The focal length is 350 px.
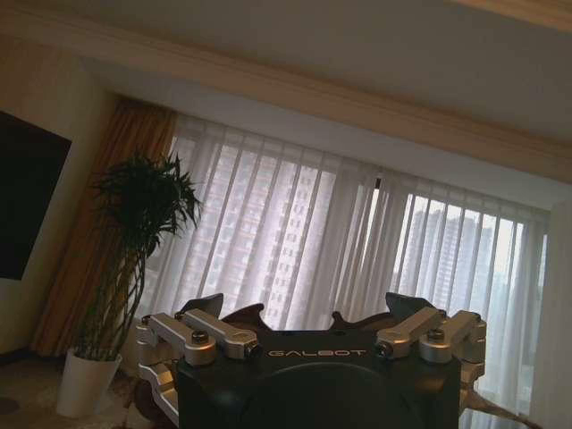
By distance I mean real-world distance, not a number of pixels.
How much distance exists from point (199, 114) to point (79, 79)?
0.913 meters

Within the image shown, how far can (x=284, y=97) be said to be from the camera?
2.419 metres

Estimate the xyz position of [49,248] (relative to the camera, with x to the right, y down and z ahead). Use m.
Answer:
(-1.848, 0.233, 2.719)

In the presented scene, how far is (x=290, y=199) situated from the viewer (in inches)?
127.13

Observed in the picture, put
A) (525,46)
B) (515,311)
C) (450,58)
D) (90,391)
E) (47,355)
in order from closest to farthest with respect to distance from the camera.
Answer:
(525,46), (450,58), (90,391), (47,355), (515,311)

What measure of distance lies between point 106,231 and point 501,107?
3.046 m

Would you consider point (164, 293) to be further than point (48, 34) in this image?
Yes

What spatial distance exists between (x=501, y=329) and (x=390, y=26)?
9.250 ft

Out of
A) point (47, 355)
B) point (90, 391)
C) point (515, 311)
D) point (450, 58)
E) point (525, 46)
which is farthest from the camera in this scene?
point (515, 311)

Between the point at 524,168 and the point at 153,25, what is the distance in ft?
8.757

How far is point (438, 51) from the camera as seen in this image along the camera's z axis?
1.817 m

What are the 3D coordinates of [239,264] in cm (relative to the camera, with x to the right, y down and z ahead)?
(-41.7, 41.3, 310.8)

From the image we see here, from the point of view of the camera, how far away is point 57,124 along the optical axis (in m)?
2.460

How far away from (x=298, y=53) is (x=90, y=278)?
7.746 feet

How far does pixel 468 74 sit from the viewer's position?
194.9cm

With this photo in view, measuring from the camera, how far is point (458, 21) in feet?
5.195

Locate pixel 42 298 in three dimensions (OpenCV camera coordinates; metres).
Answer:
(-1.952, 0.646, 2.786)

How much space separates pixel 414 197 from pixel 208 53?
2191 millimetres

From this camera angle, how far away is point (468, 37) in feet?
5.478

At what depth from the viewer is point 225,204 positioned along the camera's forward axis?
317.9cm

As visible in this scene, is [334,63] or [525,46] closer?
[525,46]

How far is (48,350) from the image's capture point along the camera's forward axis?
274.9 cm

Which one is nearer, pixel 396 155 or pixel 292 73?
pixel 292 73
